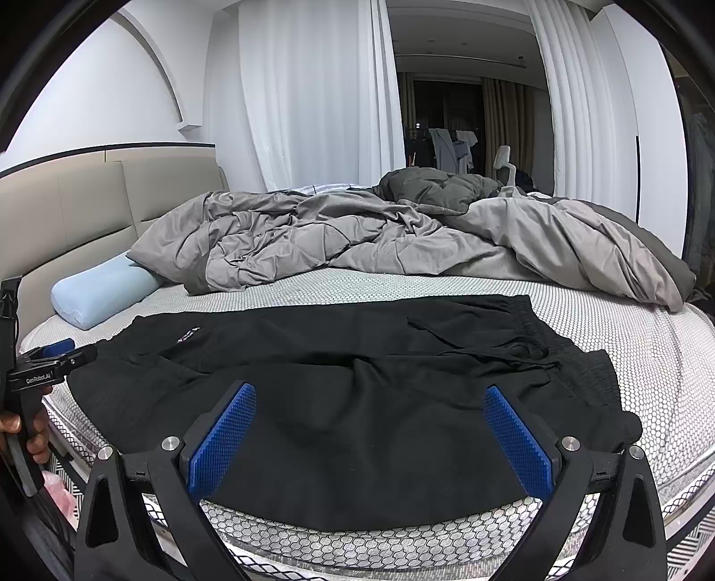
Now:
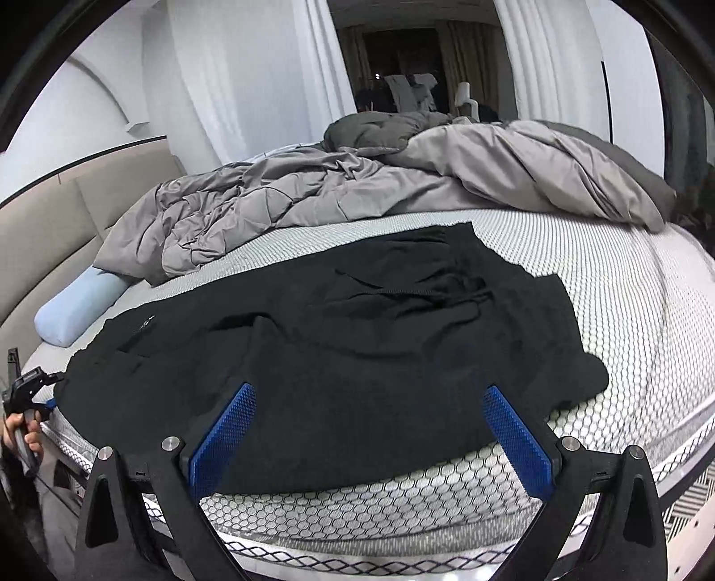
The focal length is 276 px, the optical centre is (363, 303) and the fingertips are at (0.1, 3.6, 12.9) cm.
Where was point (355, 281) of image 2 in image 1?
[435, 337]
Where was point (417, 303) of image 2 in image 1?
[498, 365]
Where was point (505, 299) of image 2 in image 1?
[569, 369]
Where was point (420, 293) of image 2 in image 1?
[502, 357]
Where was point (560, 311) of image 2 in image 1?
[608, 382]
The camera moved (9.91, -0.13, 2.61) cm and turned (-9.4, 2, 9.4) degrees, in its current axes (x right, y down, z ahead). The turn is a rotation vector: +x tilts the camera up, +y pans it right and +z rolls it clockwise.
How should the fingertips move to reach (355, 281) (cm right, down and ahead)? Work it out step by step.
Same point in image 1: (435, 337)
Lens distortion: small
Corrected for the turn = (435, 337) rotated by (9.4, -2, -9.4) degrees = (425, 280)
Disparity in x = 425 − 355 = 70 px
Pixels from centre = 425 − 363 = 62 px
Depth = (focal length × move right − pixels from centre × move ahead) / disparity = (276 × 9.91 − 62 × 2.61) / 70 = (2735.16 − 161.82) / 70 = 2573.34 / 70 = 36.8 cm
Right of the camera = (x − centre x) × depth / focal length = (355 − 363) × 36.8 / 276 = -1.1 cm
Down from the camera = (y − centre y) × depth / focal length = (281 − 303) × 36.8 / 276 = -2.9 cm
From the fingertips = (right, down, depth) − fingertips = (-1.1, -2.9, 36.8) − (0.1, 3.6, 12.9) = (-1.2, -6.5, 23.9) cm
If I closed now, would that point be between the fingertips? no
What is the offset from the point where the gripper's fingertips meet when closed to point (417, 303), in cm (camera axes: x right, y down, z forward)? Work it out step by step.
Same point in image 1: (498, 365)
Lens distortion: too large to triangulate
Depth ≈ 27.9 cm
Right of the camera = (x − centre x) × depth / focal length = (417 − 363) × 27.9 / 276 = 5.5 cm
Down from the camera = (y − centre y) × depth / focal length = (303 − 303) × 27.9 / 276 = 0.0 cm
From the fingertips = (right, down, depth) − fingertips = (5.5, 0.0, 27.9) − (0.1, 3.6, 12.9) = (5.4, -3.6, 15.0) cm
If I closed now, would that point be between the fingertips? no
